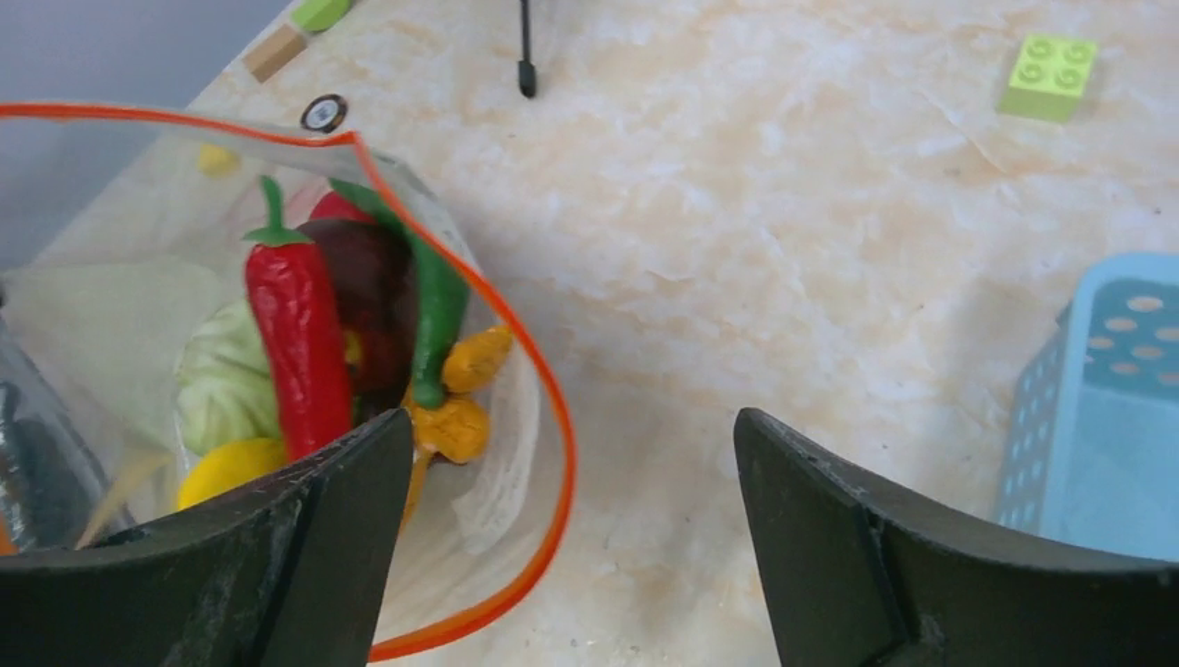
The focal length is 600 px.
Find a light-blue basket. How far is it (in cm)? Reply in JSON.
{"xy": [1090, 462], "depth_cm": 24.6}
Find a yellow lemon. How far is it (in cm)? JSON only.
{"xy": [244, 459], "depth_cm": 24.5}
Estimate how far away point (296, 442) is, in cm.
20.5
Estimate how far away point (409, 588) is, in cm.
30.4
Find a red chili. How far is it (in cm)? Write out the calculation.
Position in the image: (288, 281)
Edges: (257, 323), (334, 304)
Apparent size = √((334 − 257)² + (323 − 304)²) = 79 px
Physical size ≈ 2.4 cm
Distance = focal length × physical size ÷ apparent size = 600 × 2.4 ÷ 79 = 18.2 cm
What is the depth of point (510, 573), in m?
0.29
